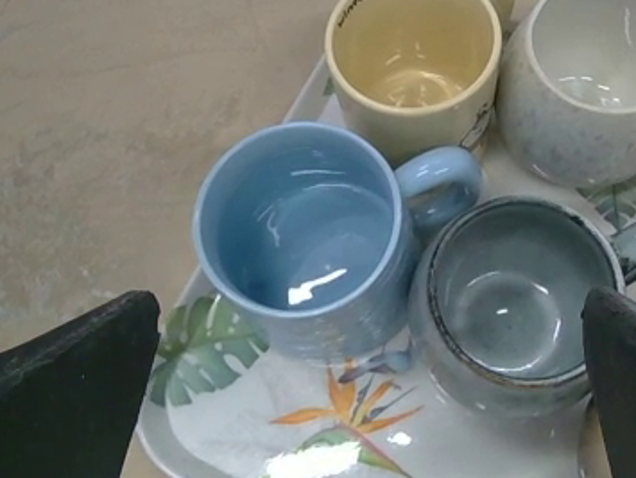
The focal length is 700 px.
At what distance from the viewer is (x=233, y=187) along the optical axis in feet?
1.070

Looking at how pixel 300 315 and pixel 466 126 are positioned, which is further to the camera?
pixel 466 126

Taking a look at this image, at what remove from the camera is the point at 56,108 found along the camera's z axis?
1.459 feet

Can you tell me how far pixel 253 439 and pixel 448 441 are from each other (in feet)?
0.321

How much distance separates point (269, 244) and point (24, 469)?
26.5 centimetres

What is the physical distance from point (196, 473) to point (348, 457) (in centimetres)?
7.5

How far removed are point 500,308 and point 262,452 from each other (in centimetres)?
13.9

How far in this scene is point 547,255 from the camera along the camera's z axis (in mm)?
319

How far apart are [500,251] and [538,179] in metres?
0.066

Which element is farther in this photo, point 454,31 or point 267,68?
point 267,68

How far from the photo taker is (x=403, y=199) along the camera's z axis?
0.303 meters

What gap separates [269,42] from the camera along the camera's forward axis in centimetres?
43.7

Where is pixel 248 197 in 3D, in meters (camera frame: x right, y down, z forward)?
(-0.032, -0.020, 0.339)

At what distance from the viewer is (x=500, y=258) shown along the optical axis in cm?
34.1

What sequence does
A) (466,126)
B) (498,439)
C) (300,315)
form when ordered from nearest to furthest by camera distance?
(300,315)
(466,126)
(498,439)

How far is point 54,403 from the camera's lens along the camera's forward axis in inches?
4.42

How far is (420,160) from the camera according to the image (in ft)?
1.013

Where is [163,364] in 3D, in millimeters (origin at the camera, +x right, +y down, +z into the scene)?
(-79, 65, 381)

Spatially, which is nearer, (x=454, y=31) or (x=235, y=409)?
(x=454, y=31)

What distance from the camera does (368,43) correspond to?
34.7cm

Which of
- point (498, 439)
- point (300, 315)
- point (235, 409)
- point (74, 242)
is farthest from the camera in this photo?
point (74, 242)

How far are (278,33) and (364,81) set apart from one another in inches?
4.18

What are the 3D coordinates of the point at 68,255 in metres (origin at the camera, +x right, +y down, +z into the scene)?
(-0.139, 0.008, 0.413)
